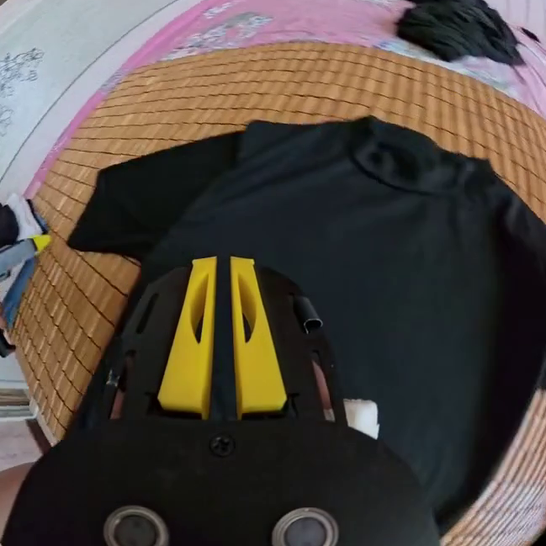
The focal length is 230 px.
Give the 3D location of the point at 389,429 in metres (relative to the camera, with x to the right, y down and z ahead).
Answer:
(0.098, 0.122, 0.155)

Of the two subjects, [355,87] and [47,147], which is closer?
[355,87]

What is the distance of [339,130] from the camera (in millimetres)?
235

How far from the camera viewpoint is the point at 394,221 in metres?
0.204

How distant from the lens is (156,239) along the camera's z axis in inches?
9.84

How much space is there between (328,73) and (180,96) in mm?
277

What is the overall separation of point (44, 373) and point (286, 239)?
16.09 inches

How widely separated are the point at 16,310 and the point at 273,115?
605mm

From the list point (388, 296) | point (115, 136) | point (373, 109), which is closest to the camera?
point (388, 296)

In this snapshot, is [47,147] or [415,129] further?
[47,147]

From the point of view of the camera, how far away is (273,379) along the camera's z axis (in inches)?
2.63

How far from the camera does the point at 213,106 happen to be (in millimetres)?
314

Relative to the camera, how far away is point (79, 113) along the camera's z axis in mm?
463

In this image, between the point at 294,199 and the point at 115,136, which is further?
the point at 115,136

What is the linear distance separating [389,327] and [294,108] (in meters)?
0.285

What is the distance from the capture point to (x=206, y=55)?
39.7 cm

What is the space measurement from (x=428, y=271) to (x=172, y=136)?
38.4cm

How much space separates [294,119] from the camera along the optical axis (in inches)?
10.62

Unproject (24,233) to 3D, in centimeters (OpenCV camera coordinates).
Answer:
(-46.8, -7.1, 27.8)

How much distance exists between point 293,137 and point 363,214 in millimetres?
114

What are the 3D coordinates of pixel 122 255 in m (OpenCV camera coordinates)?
(-0.191, -0.021, 0.259)

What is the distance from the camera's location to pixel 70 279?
26.9 cm

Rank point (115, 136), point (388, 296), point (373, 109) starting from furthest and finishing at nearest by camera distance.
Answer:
point (115, 136), point (373, 109), point (388, 296)
